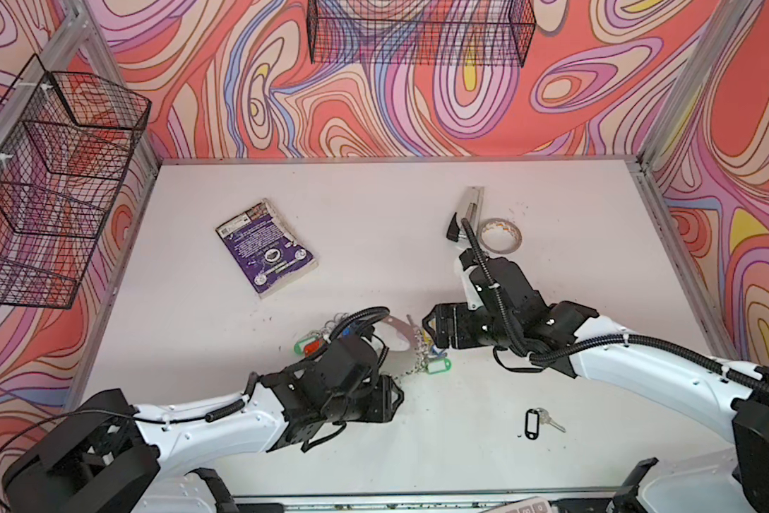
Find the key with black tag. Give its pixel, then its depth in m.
(534, 417), 0.856 m
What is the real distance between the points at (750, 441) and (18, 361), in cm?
94.9
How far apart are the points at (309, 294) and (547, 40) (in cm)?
69.9
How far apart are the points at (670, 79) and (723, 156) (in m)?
0.214
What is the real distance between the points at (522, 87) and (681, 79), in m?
0.340
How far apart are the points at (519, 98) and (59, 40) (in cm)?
90.7
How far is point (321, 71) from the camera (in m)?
1.102
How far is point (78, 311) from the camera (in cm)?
97.7
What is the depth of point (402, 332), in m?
0.957
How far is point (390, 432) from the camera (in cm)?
85.0
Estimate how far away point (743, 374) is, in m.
0.472
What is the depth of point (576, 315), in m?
0.625
